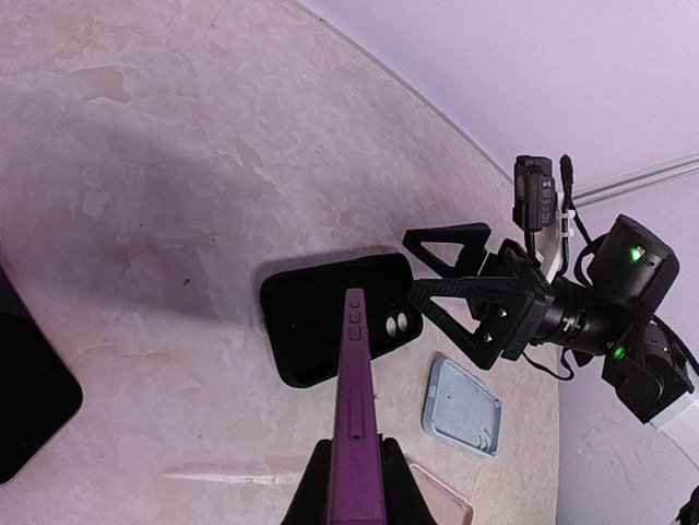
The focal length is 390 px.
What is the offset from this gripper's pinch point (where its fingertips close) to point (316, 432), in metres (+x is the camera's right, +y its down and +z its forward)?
(-0.025, 0.064, 0.150)

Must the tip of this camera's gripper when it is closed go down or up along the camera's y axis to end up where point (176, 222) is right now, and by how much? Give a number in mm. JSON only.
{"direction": "up", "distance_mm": 74}

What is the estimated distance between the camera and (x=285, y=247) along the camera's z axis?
10.35 inches

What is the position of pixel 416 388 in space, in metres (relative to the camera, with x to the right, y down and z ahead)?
(0.059, 0.112, 0.329)

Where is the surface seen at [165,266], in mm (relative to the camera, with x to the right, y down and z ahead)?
(-103, 2, 198)

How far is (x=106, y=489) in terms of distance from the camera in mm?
143

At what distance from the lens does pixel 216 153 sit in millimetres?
237

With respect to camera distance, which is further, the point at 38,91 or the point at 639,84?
the point at 639,84

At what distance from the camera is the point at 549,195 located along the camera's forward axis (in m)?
0.248

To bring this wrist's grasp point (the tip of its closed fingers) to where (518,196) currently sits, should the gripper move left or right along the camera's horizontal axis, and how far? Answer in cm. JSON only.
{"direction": "right", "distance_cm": 12.6}

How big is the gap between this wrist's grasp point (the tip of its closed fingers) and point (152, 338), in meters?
0.140

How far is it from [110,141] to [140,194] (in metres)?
0.037

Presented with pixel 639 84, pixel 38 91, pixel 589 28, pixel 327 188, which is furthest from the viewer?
pixel 639 84

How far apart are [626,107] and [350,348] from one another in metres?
0.639

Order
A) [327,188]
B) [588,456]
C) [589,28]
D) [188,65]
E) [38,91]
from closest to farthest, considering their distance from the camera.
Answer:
[38,91] → [188,65] → [327,188] → [589,28] → [588,456]

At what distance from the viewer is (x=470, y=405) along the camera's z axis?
38.4 cm

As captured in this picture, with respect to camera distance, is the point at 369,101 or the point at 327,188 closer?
the point at 327,188

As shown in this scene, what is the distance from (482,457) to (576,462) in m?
0.424

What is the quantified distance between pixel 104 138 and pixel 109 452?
17.0cm

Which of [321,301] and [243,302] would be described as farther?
[321,301]

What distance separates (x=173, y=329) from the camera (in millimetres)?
194

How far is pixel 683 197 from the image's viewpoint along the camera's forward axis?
22.90 inches

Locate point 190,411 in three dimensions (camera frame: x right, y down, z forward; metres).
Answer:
(-0.088, 0.081, 0.188)

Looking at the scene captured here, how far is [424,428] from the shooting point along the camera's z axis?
1.059 ft

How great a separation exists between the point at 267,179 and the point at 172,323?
0.397ft

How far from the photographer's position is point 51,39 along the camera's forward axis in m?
0.159

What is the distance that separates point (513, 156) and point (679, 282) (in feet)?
1.388
